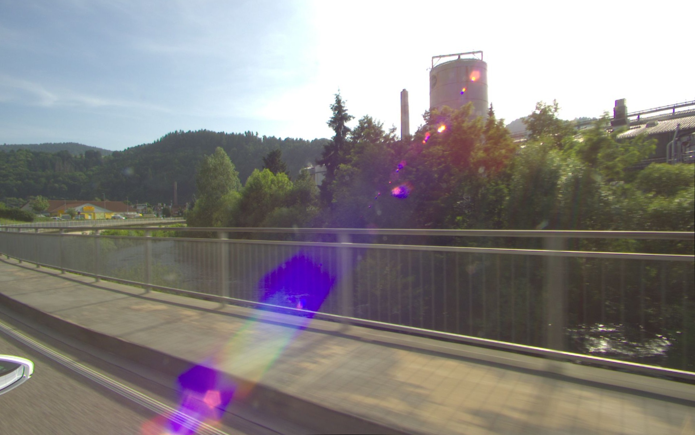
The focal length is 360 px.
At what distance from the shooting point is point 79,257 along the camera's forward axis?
8.71 metres

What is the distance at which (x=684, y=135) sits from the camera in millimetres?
45485

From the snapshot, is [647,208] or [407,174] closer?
[647,208]

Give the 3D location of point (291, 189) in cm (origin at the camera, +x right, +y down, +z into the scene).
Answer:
(-639, -374, 4047)

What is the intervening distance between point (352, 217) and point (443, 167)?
7.65m

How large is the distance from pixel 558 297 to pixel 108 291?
799 inches

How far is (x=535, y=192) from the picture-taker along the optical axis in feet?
65.1

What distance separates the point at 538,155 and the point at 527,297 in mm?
8724

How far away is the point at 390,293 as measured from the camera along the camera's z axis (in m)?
20.7

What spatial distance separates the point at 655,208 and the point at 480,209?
408 inches

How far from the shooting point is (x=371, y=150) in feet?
91.7

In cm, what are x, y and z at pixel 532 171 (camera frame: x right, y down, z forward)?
(1056, -291, 2034)

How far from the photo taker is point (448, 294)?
2498cm

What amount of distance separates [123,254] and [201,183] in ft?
162

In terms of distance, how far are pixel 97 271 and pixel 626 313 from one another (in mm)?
23011

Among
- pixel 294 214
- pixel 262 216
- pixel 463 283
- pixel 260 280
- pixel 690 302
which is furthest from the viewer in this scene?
pixel 262 216

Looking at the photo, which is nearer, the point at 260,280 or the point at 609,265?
the point at 260,280

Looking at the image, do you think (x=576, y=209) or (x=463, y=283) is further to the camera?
(x=463, y=283)

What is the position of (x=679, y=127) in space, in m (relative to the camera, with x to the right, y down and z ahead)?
(42.35, -11.91, 45.33)

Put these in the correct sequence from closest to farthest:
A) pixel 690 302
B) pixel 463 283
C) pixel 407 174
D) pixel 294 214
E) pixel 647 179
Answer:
1. pixel 690 302
2. pixel 647 179
3. pixel 463 283
4. pixel 407 174
5. pixel 294 214

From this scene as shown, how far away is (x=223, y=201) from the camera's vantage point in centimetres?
4902

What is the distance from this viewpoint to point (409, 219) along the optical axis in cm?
2627

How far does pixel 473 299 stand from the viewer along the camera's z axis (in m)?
23.5
